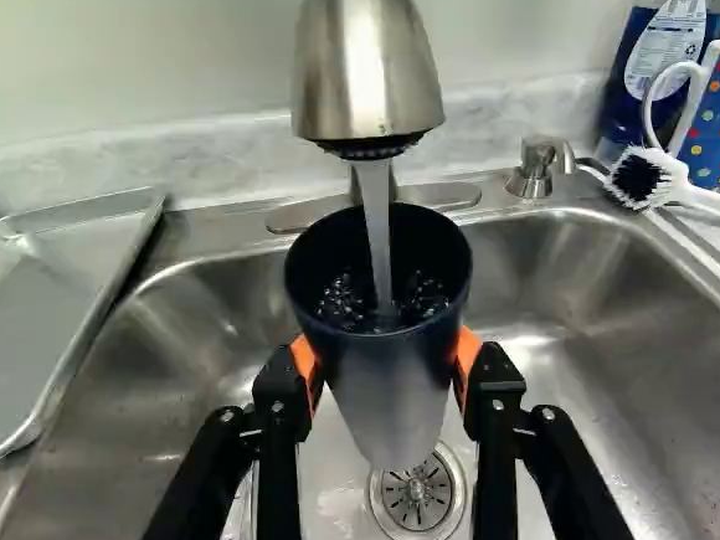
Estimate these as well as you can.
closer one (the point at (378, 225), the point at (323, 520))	the point at (378, 225)
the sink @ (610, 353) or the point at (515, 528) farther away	the sink @ (610, 353)
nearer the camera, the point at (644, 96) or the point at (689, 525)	the point at (689, 525)
